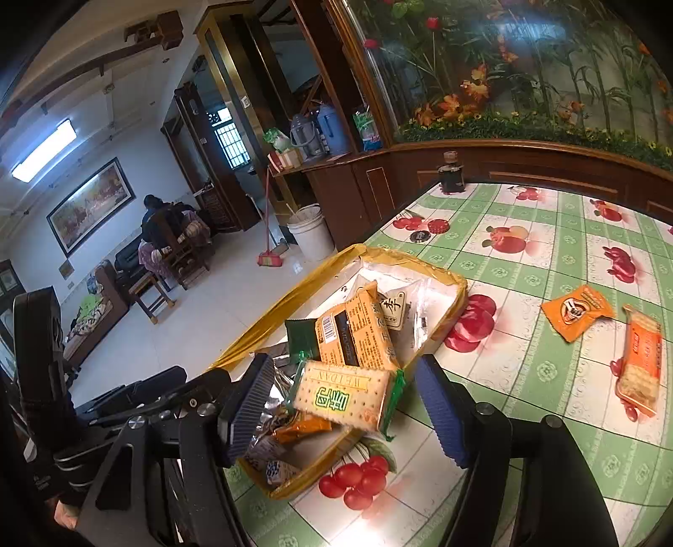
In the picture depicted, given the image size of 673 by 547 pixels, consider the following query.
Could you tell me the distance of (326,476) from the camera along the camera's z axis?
7.36 inches

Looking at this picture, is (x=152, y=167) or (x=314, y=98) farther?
(x=152, y=167)

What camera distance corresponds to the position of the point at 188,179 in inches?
152.89

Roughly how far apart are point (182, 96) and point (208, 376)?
13.430ft

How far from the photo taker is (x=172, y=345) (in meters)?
1.902

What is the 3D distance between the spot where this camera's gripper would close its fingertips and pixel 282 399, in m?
0.132

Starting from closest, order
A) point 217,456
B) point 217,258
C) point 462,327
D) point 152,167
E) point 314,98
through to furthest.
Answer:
1. point 217,456
2. point 462,327
3. point 314,98
4. point 217,258
5. point 152,167

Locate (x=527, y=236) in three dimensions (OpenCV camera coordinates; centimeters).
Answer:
(29.7, -8.7, 33.6)

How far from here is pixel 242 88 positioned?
1492 millimetres

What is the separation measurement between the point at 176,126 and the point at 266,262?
11.395 ft

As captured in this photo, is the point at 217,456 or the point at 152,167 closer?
the point at 217,456

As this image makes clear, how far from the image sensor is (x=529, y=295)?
0.843 feet

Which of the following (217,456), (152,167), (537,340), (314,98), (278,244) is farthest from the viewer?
(152,167)

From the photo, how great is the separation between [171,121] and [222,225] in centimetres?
232.0

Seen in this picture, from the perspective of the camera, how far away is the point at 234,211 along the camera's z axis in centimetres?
350.1

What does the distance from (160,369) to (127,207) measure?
355.5 centimetres

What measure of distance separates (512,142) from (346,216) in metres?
1.142

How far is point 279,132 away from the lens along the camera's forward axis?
5.581 feet

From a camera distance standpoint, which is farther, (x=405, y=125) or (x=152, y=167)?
(x=152, y=167)

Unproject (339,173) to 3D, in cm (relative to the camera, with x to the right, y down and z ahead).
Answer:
(-2.6, -70.7, 147.2)

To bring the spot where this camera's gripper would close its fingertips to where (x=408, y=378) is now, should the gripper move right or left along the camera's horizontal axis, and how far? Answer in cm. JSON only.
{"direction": "right", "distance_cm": 5.8}

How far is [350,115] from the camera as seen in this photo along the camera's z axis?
4.346ft

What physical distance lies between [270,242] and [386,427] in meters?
2.641

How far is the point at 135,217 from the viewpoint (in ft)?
11.163

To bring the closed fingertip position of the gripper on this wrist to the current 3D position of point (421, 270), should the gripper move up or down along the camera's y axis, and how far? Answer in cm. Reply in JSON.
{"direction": "up", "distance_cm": 6.1}

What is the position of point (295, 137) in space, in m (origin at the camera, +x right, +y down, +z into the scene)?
(-0.320, -1.016, 1.499)

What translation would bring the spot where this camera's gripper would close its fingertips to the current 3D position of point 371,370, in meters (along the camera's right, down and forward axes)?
(0.020, 0.023, 0.054)
